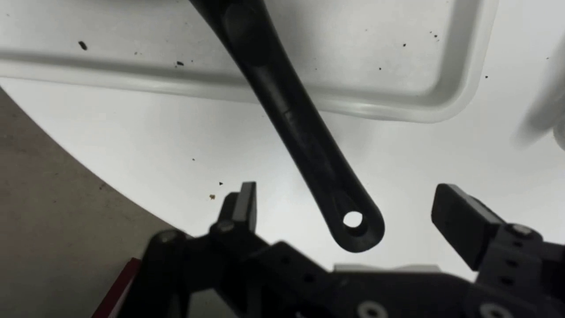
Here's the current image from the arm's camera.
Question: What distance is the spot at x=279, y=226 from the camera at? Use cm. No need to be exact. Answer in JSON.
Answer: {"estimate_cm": 28}

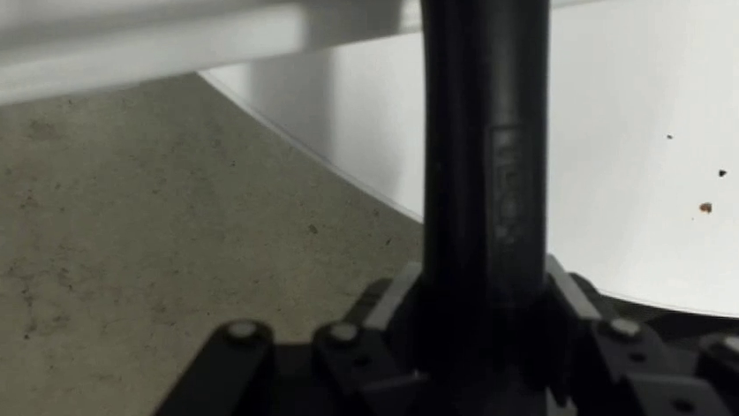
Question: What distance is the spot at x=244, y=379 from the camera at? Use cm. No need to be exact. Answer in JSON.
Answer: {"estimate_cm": 11}

